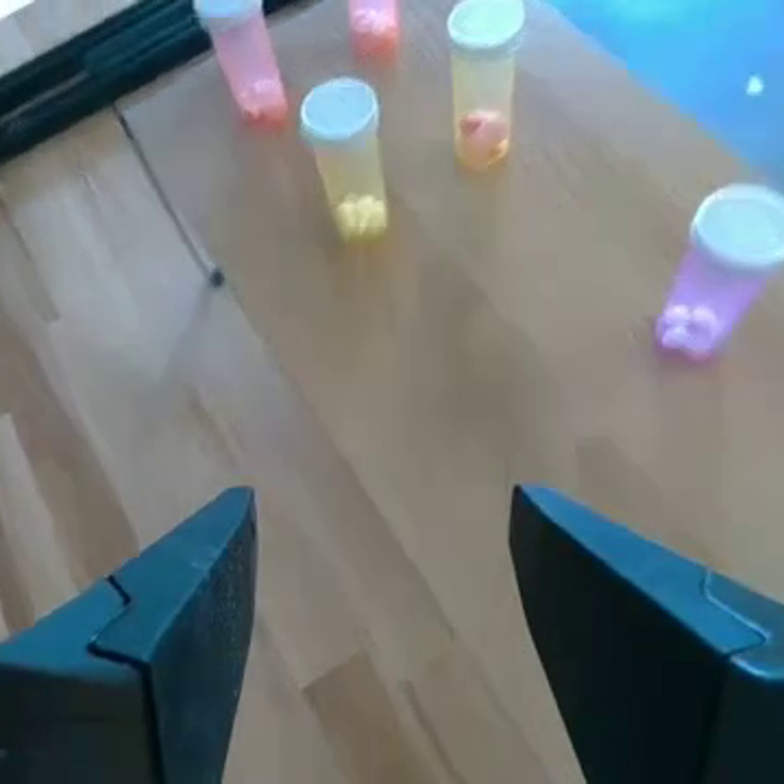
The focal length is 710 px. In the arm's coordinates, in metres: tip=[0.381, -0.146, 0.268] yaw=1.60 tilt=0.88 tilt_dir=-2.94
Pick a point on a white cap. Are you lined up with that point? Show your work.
White cap: pixel (340, 112)
Where the gripper would land if lowered vertically: (459, 698)
Offset right in the picture ≈ -0.019 m
Offset up in the picture ≈ 0.163 m
Picture right, in the arm's axes = (cos(yaw), sin(yaw)) = (cos(1.60), sin(1.60)) = (-0.029, 1.000)
Picture up, in the arm's axes = (-sin(yaw), cos(yaw)) = (-1.000, -0.029)
Move = offset right × picture right + offset up × picture up = -0.019 × (-0.029, 1.000) + 0.163 × (-1.000, -0.029) = (-0.162, -0.024) m
Target = tip + move = (0.381, -0.146) + (-0.162, -0.024) = (0.219, -0.170) m
Distance to move = √((-0.162)² + (-0.024)²) = 0.164 m
Lined up (within 0.02 m)? 0.164 ≥ 0.02, so no
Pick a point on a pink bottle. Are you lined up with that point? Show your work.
Pink bottle: pixel (745, 227)
Where the gripper would land if lowered vertically: (459, 698)
Offset right in the picture ≈ 0.093 m
Offset up in the picture ≈ 0.097 m
Picture right, in the arm's axes = (cos(yaw), sin(yaw)) = (cos(1.60), sin(1.60)) = (-0.029, 1.000)
Picture up, in the arm's axes = (-sin(yaw), cos(yaw)) = (-1.000, -0.029)
Move = offset right × picture right + offset up × picture up = 0.093 × (-0.029, 1.000) + 0.097 × (-1.000, -0.029) = (-0.100, 0.090) m
Target = tip + move = (0.381, -0.146) + (-0.100, 0.090) = (0.281, -0.056) m
Distance to move = √((-0.100)² + 0.090²) = 0.135 m
Lined up (within 0.02 m)? 0.135 ≥ 0.02, so no
